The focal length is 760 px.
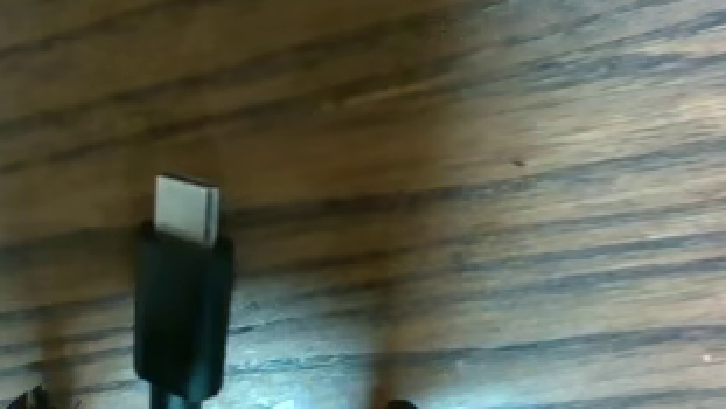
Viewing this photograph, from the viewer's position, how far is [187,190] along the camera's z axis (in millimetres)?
89

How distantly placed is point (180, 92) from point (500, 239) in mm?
43

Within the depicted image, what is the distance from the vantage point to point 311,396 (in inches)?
4.04

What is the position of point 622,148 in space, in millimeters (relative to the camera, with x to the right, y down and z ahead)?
(29, -7, 94)

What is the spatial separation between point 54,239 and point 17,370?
0.068ft

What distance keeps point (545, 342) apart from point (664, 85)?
0.114 feet

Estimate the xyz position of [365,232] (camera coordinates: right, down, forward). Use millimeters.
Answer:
(0, 3, 95)

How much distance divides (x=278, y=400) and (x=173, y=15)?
0.053m

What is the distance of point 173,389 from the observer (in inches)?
3.68

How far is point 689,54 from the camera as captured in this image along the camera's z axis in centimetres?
9.0

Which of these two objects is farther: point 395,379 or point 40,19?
point 395,379

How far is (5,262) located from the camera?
0.299 ft

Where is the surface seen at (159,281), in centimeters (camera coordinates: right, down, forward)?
(-2.5, 0.9, 9.0)

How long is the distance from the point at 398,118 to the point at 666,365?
0.049m

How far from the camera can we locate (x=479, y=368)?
0.103 m

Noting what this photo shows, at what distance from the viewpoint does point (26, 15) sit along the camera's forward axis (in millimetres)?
80

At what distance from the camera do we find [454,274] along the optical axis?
3.85 inches

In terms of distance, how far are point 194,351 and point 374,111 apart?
1.43 inches

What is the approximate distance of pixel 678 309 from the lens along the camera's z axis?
0.103 m

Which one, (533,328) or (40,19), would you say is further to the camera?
(533,328)
